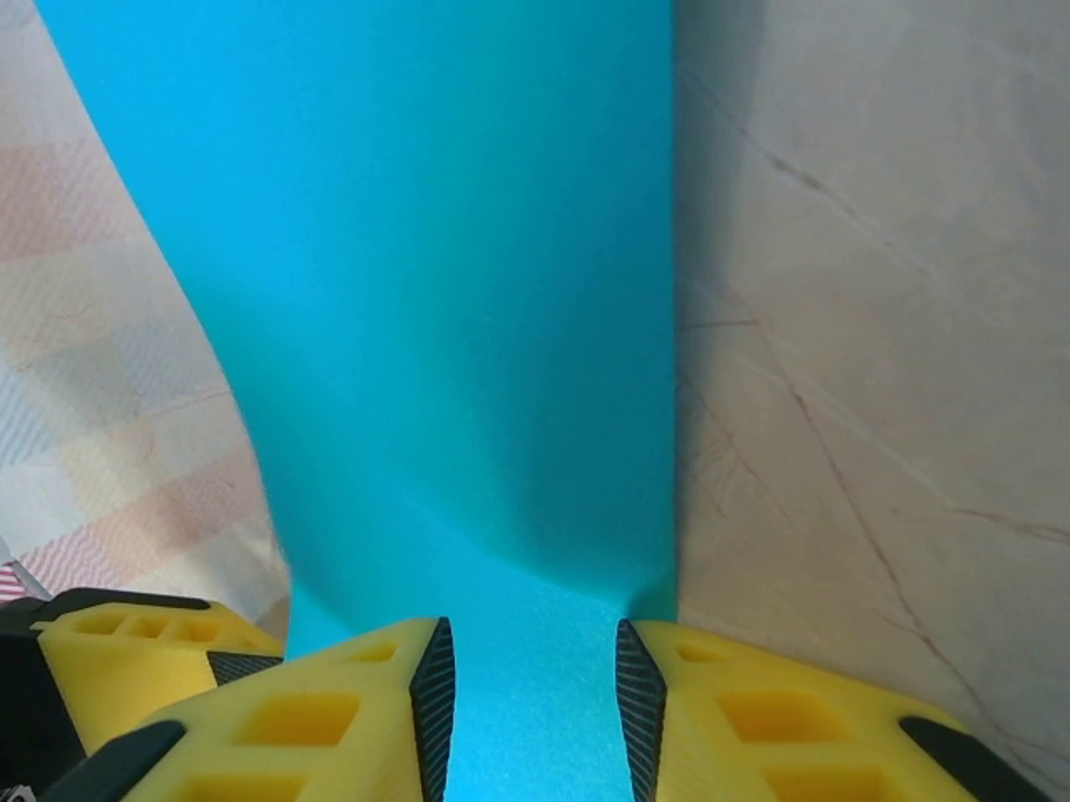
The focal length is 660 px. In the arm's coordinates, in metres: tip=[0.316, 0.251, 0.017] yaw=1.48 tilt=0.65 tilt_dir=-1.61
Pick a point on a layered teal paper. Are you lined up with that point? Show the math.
Layered teal paper: pixel (403, 199)
Going straight down, the gripper lands at: (566, 620)
Offset right in the image ≈ -0.024 m
Offset up in the image ≈ 0.058 m
Image right, in the arm's axes = (cos(yaw), sin(yaw)) = (cos(1.48), sin(1.48)) = (0.091, 0.996)
Image up, in the arm's axes = (-sin(yaw), cos(yaw)) = (-0.996, 0.091)
Move = offset right × image right + offset up × image up = -0.024 × (0.091, 0.996) + 0.058 × (-0.996, 0.091) = (-0.060, -0.019) m
Goal = tip + move = (0.316, 0.251) + (-0.060, -0.019) = (0.256, 0.232) m
Length of the move = √((-0.060)² + (-0.019)²) = 0.063 m
Lined up (within 0.02 m)? 0.063 ≥ 0.02, so no
